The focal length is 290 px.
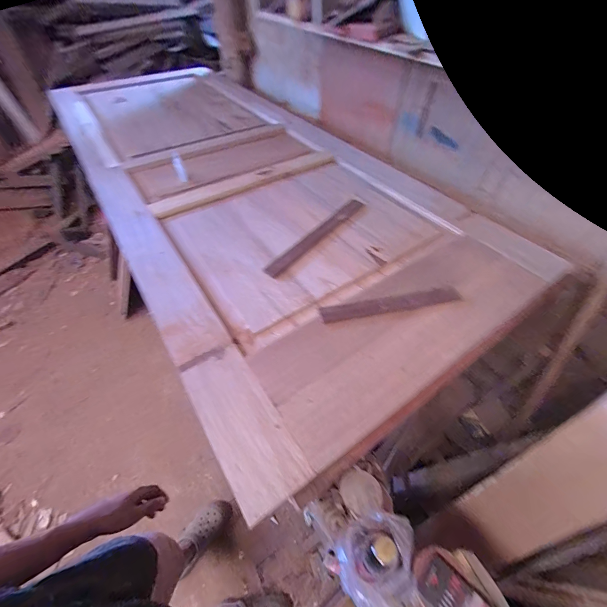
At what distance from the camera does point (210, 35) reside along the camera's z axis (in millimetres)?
2064

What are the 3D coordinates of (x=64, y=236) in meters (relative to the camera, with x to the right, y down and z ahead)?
(-1.837, -0.511, 2.246)

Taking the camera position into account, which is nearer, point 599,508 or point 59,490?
point 599,508

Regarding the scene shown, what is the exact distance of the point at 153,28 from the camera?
200.7 cm

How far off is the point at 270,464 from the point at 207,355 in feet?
0.689

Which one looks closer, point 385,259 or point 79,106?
point 385,259

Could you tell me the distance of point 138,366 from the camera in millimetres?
1773

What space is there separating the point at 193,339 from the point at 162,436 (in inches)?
49.81

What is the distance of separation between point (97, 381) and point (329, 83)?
2.035 meters

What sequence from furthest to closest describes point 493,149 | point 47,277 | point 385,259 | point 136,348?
point 47,277 → point 136,348 → point 493,149 → point 385,259

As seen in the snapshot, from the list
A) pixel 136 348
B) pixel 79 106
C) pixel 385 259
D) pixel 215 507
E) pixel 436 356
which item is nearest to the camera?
pixel 436 356

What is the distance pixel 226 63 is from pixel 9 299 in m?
2.256

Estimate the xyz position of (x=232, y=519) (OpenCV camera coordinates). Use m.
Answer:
(-0.290, 0.877, 1.189)

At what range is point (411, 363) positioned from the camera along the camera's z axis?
19.76 inches

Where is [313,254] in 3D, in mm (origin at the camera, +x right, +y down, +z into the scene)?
(22, -113, 677)

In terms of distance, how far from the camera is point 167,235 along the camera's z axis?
840 millimetres

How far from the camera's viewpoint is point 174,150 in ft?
3.467

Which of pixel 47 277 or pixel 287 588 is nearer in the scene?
pixel 287 588

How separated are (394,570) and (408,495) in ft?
1.610

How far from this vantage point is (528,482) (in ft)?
1.953

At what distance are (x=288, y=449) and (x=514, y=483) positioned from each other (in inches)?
21.01

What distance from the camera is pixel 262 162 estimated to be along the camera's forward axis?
44.94 inches

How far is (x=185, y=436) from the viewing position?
1.484 m
